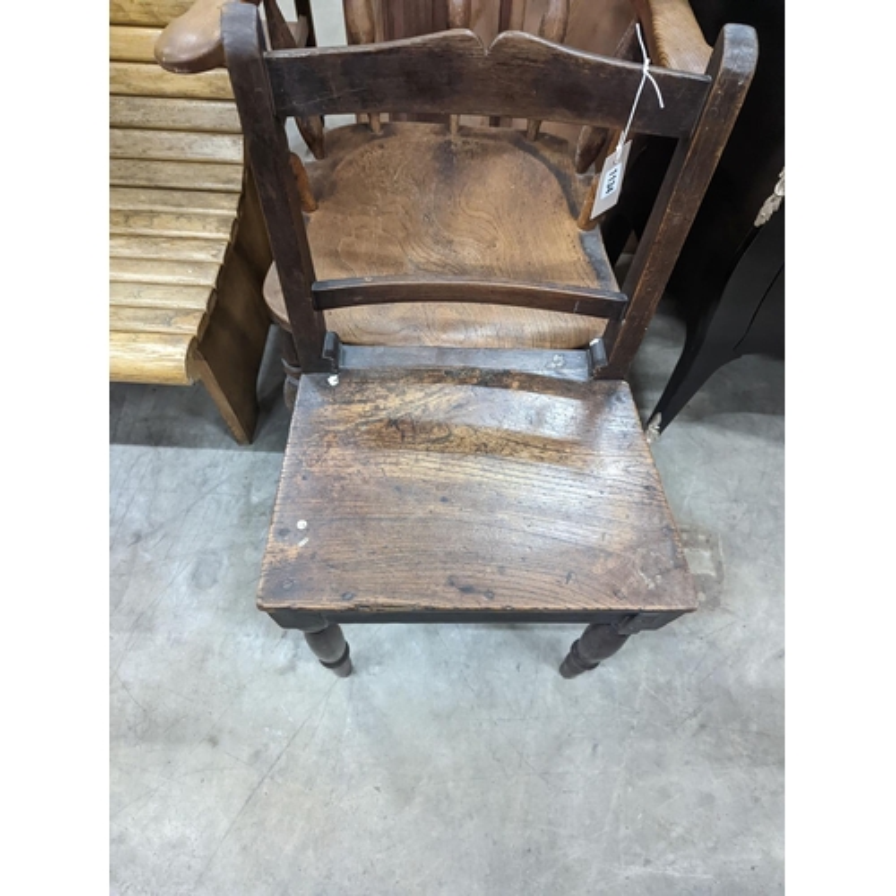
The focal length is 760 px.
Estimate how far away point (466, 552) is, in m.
0.722
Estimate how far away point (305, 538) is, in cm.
72.3
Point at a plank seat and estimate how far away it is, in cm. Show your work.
Position in the image: (470, 502)
Edge pixels: (280, 495), (667, 509)
Span in the image = sqrt((667 - 280)**2 + (509 - 495)**2) = 387 px
Physical span ~ 37.8 cm
Depth = focal length * physical span / span in the image = 760 * 37.8 / 387 = 74.2 cm
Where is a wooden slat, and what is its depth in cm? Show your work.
Position in the image: (482, 81)
Edge pixels: (267, 67), (705, 95)
Span in the image = sqrt((705 - 267)**2 + (95 - 67)**2) = 439 px
Physical span ~ 33.6 cm
Depth = focal length * physical span / span in the image = 760 * 33.6 / 439 = 58.2 cm
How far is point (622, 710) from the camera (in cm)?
104.9
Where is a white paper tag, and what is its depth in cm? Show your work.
Position in the image: (610, 181)
Edge pixels: (595, 217), (628, 140)
Span in the image = sqrt((628 - 595)**2 + (217 - 140)**2) = 84 px
Physical span ~ 8.2 cm
Depth = focal length * physical span / span in the image = 760 * 8.2 / 84 = 74.2 cm
